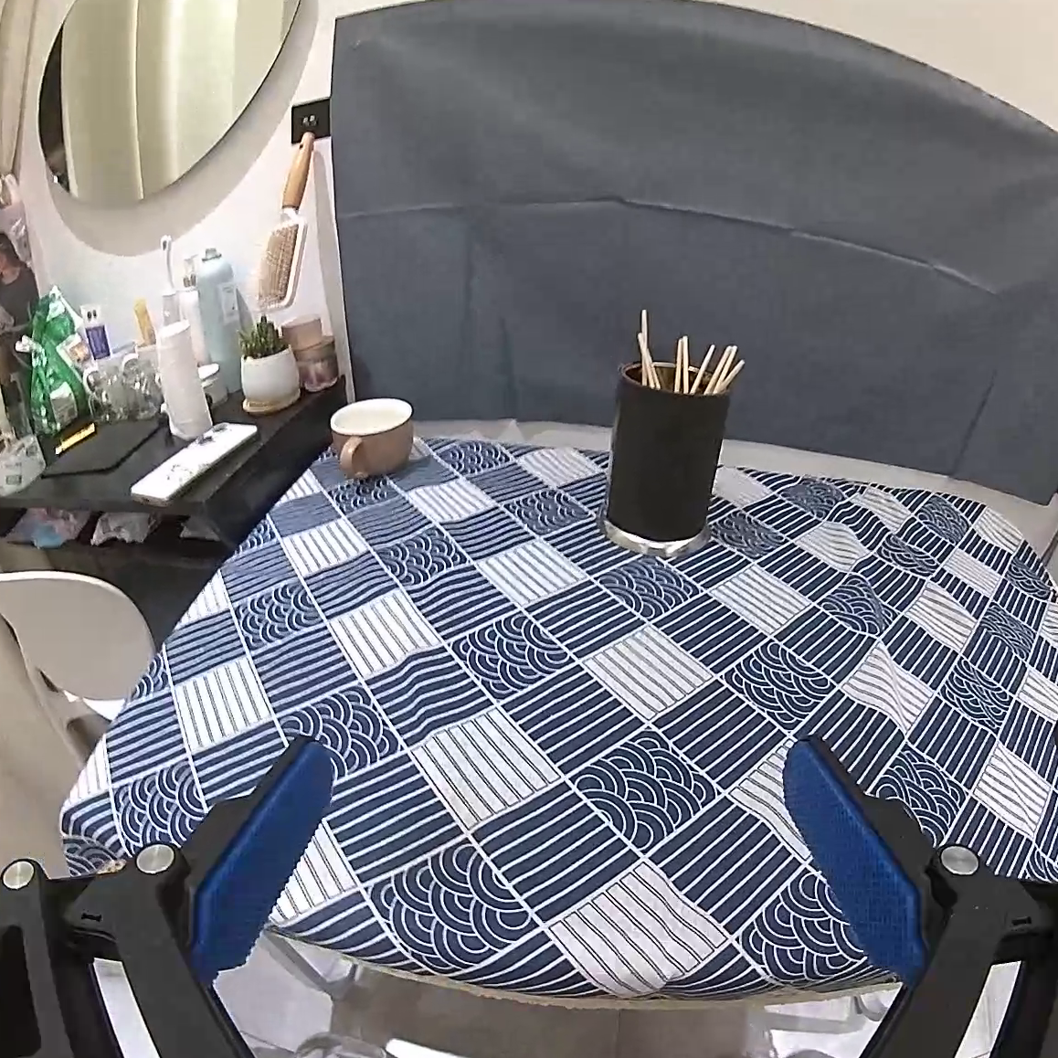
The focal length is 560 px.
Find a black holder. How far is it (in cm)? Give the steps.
Pixel: (667, 455)
Edges: (612, 454), (714, 471)
Span in the image = √((714 − 612)² + (471 − 454)²) = 103 px
Physical span ≈ 9.8 cm
Depth = focal length × physical span / span in the image = 560 × 9.8 / 103 = 53.3 cm
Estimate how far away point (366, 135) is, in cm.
52.2
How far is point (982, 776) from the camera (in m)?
0.336
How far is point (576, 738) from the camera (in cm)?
37.5
